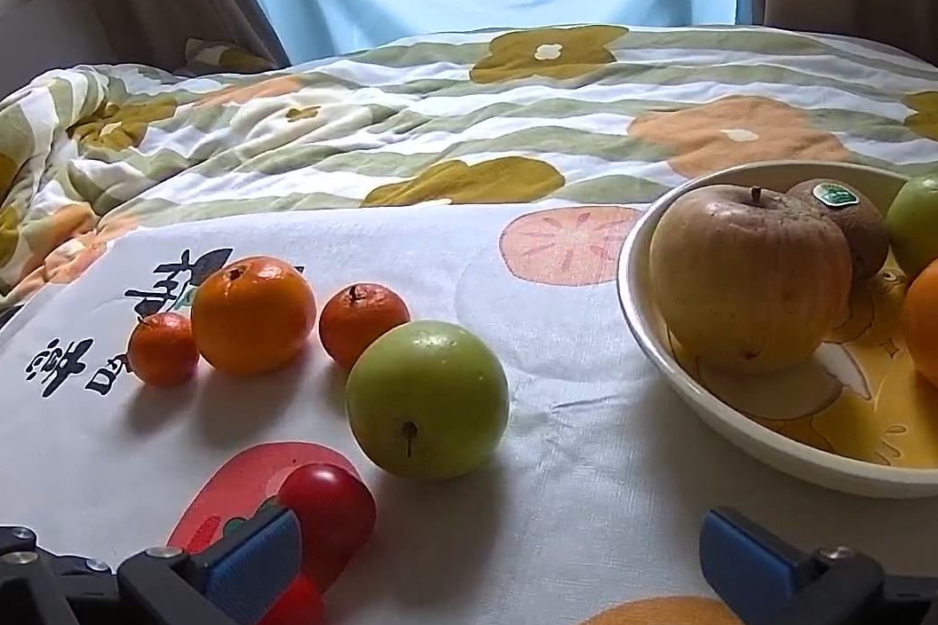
<question>Set the gripper width for the green apple located at 429,398: how wide is it in centimeters?</question>
<answer>5.4cm.</answer>
<question>distance camera the cherry tomato located at 335,510
[centimeters]</question>
<answer>20.4cm.</answer>
<question>i need the depth for the flowered quilt located at 88,157
[centimeters]</question>
<answer>101.0cm.</answer>
<question>Compare the big orange located at 251,318 with the green apple located at 429,398: which one is closer to the camera?</question>
<answer>The green apple.</answer>
